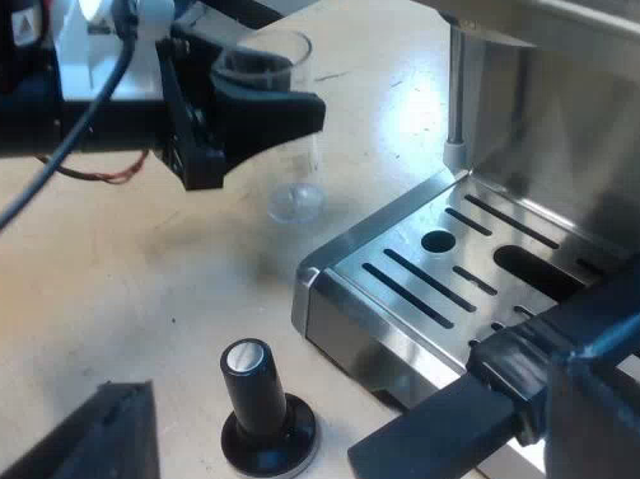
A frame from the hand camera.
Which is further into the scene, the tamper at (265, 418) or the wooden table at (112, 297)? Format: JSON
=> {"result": "wooden table"}
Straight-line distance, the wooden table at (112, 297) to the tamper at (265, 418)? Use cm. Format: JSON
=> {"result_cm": 17.6}
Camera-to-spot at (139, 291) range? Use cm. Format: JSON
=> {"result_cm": 51.1}
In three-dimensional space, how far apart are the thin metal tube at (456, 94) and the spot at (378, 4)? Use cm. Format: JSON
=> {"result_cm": 40.8}
